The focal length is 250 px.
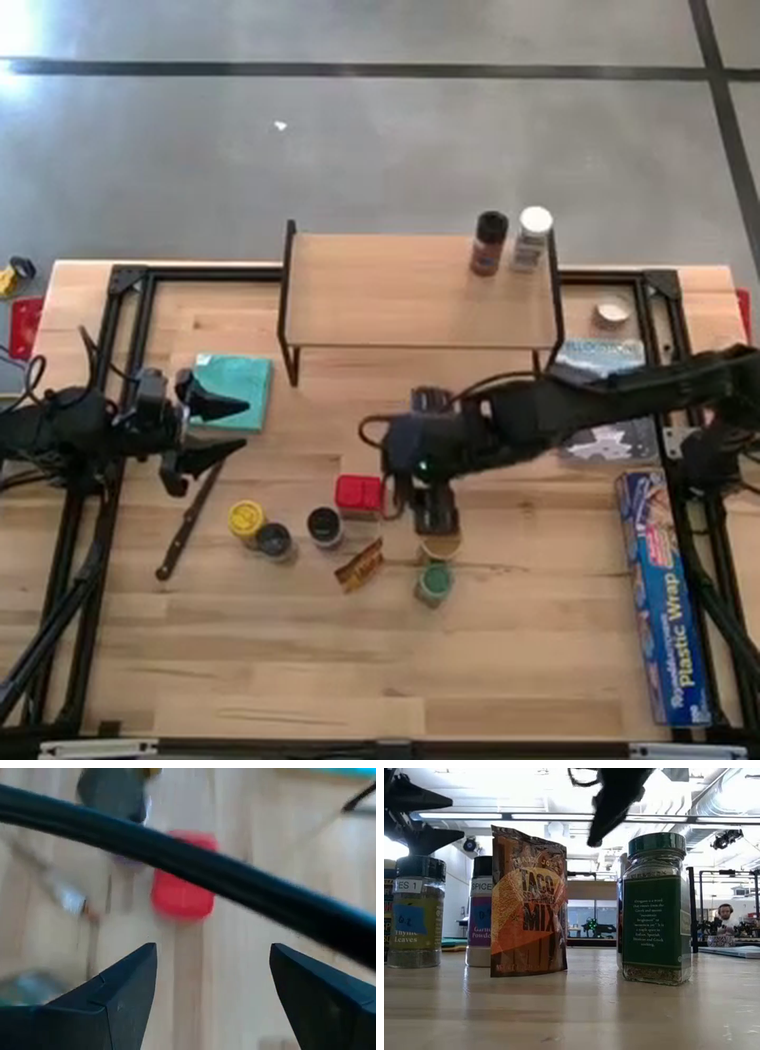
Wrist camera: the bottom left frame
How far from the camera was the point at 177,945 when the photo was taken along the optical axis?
0.867 ft

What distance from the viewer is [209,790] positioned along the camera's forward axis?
0.294m

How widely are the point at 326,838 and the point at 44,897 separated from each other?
322mm

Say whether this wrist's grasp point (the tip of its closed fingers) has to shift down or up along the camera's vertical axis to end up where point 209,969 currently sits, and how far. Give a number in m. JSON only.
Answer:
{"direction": "down", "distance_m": 0.044}

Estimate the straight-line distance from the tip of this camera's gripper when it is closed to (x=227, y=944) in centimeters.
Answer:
16.4

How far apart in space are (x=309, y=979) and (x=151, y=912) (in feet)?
0.677

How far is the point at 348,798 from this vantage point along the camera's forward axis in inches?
12.21

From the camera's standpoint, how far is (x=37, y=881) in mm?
260

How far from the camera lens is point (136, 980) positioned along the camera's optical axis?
77 millimetres

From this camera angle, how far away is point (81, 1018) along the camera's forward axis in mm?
48

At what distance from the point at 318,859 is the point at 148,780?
21.7 cm

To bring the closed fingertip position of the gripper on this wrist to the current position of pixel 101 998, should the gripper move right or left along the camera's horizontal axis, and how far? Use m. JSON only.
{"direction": "left", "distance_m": 0.032}

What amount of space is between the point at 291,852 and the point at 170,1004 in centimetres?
21.4

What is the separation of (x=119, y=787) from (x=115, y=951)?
0.156 metres

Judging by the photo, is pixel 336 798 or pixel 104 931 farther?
pixel 336 798

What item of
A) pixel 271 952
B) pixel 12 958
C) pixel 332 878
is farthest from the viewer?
pixel 332 878

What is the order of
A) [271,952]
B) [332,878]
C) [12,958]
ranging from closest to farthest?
[271,952]
[12,958]
[332,878]

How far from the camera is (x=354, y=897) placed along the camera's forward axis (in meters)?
0.291

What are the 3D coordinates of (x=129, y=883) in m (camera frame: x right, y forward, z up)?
(-0.062, 0.269, 0.028)

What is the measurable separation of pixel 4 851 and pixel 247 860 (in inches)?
10.14

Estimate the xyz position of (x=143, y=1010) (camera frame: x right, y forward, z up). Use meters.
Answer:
(-0.015, 0.086, -0.034)

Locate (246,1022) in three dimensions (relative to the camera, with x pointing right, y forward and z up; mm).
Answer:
(60, 259, -117)

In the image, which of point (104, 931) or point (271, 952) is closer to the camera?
point (271, 952)

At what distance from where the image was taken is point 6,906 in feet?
0.832

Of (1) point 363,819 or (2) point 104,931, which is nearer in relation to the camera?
(2) point 104,931

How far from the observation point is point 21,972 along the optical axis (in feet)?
0.807

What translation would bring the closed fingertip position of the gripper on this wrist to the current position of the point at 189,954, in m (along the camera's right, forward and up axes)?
(-0.009, 0.155, -0.029)
